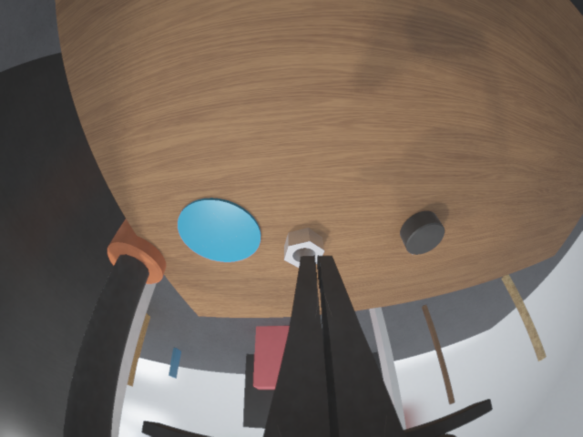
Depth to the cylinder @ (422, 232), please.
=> 219 mm
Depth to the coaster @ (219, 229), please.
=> 234 mm
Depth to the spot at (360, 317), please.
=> 1858 mm
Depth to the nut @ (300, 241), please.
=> 229 mm
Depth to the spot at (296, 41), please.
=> 125 mm
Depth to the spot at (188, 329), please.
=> 2047 mm
